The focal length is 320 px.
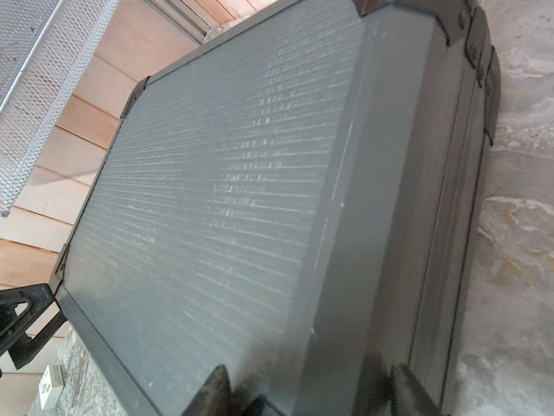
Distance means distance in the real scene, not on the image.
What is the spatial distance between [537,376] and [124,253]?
0.22m

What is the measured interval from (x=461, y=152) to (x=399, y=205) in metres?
0.05

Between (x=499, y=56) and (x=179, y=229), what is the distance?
0.20 meters

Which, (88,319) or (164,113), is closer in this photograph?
(88,319)

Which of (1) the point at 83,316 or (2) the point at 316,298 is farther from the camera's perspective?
(1) the point at 83,316

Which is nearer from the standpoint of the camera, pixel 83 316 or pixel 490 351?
pixel 490 351

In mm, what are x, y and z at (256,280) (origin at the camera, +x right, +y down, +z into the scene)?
(-6, 21, 104)

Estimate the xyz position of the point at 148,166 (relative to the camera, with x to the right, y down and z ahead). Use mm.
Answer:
(-86, -27, 230)

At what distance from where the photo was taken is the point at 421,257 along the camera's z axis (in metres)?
0.10

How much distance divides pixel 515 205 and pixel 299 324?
131mm

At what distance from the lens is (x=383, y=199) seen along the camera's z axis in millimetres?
87

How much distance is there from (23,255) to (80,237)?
35.6cm

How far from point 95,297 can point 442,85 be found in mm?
228

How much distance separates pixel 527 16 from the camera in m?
0.17

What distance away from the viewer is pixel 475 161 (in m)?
0.13

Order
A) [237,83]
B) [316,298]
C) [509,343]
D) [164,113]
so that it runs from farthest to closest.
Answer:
1. [164,113]
2. [237,83]
3. [509,343]
4. [316,298]

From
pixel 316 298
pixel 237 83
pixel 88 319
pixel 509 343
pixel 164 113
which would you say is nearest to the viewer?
pixel 316 298

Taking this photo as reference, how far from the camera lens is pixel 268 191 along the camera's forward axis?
0.12 metres

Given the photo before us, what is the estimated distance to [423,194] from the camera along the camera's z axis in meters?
0.10

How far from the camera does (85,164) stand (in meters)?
0.59

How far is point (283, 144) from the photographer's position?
0.390ft

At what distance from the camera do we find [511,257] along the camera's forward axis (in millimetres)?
140

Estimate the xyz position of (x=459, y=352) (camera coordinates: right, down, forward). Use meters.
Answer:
(0.087, 0.064, 0.143)
